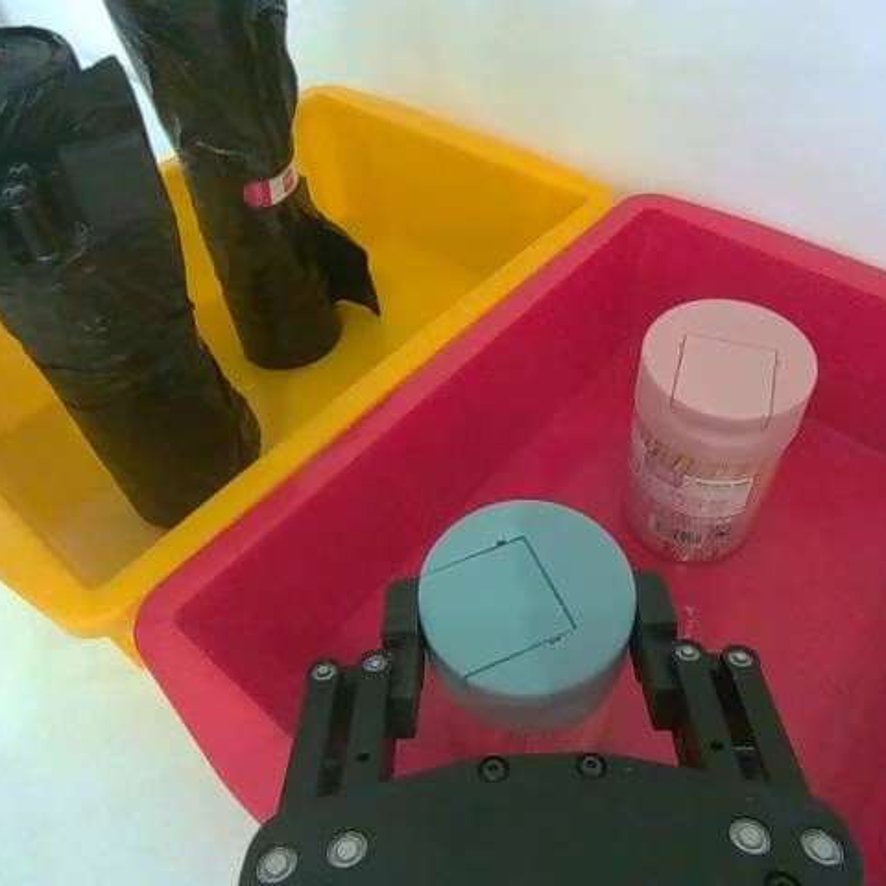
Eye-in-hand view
[request] Find the true width of the pink-lidded jar @ (720, 425). Measure in centimeters. Leave out the unit.
[reply] 4.6
[request] Estimate the physical length of the pink-lidded jar @ (720, 425) from the picture. Measure in centimeters. Leave out the unit.
[reply] 8.5
[request] what depth is the small red-and-white label @ (270, 185) at
Measure in centimeters. Leave out the unit.
[reply] 25.7
[request] Distance of the pink-lidded jar @ (720, 425) from the lens? Measure in centimeters. Leave out the unit.
[reply] 19.7
[request] The small red-and-white label @ (270, 185) is how far from the pink-lidded jar @ (720, 425)? Measure in centimeters. Leave out the unit.
[reply] 17.7
